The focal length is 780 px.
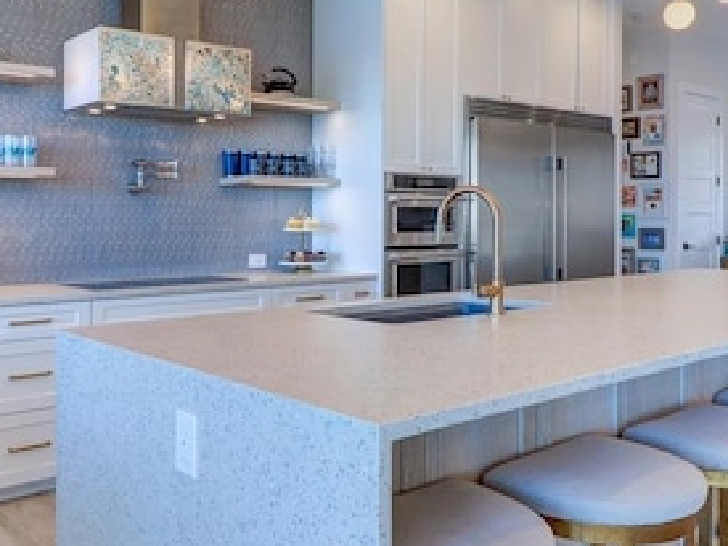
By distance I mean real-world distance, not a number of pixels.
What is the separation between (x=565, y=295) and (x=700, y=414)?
73cm

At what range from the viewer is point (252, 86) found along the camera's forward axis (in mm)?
4323

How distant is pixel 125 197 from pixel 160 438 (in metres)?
2.67

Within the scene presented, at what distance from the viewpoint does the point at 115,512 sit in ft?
5.64

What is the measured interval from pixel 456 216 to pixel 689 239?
3206mm

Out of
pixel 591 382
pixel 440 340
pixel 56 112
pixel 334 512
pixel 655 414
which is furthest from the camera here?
pixel 56 112

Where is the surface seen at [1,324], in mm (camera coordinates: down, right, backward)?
(201, -1448, -3066)

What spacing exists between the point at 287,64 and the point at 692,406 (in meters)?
3.09

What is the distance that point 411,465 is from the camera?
169 cm

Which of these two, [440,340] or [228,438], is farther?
[440,340]

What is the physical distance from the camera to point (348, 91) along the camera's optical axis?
444 centimetres

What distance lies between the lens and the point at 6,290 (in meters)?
3.31

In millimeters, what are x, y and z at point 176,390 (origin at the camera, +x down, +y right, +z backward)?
(224, -364, -1498)

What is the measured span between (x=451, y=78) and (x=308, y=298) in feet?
5.29

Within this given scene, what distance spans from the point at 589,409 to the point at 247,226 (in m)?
2.71

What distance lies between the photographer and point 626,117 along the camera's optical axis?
6932mm

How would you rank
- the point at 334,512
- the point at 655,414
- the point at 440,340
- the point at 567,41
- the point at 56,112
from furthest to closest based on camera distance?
the point at 567,41 → the point at 56,112 → the point at 655,414 → the point at 440,340 → the point at 334,512

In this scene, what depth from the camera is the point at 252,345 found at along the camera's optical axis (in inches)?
66.2

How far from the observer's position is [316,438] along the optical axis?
1.19 meters

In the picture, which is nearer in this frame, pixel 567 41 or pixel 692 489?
pixel 692 489

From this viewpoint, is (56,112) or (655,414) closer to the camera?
(655,414)

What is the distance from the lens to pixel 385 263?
4.32 meters

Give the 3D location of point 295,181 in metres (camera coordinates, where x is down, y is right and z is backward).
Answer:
(-0.52, -0.39, -4.35)
